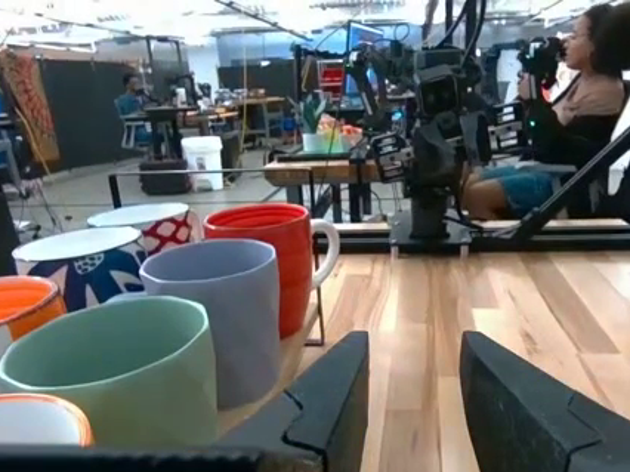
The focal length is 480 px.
Tell me which way, left or right, the TCP should go for the green mug seen at column 119, row 357. Reply in plain English.
For the green mug seen at column 119, row 357, it's left.
Figure out the distance from the fingertips to the blue mug seen at column 89, row 259. Reply in plain English.
0.287 m away.
How far ahead of the fingertips is the green mug seen at column 119, row 357, measured along the gripper's pointing direction? Reply in plain English.
Approx. 0.128 m.
